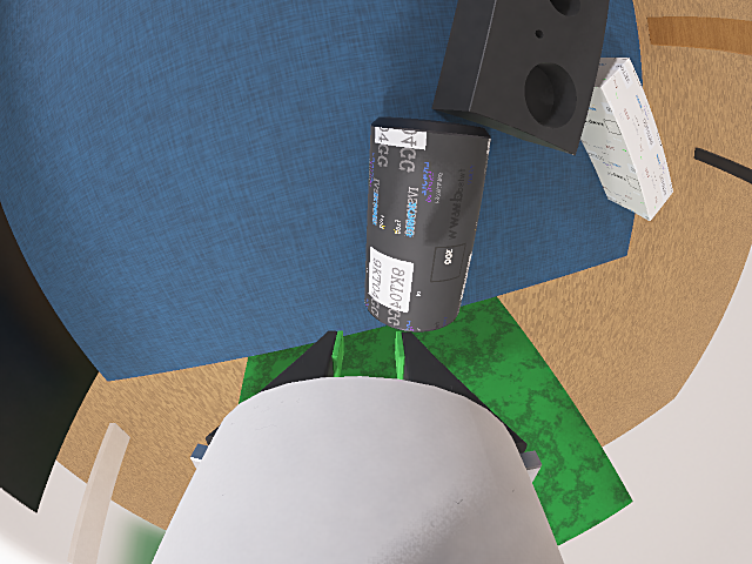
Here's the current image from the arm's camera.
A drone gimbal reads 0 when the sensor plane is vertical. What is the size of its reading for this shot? 57 degrees
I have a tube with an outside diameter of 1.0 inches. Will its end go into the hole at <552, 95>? yes
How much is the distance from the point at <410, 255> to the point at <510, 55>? 4.6 inches
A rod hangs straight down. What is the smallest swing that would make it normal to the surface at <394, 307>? 36 degrees
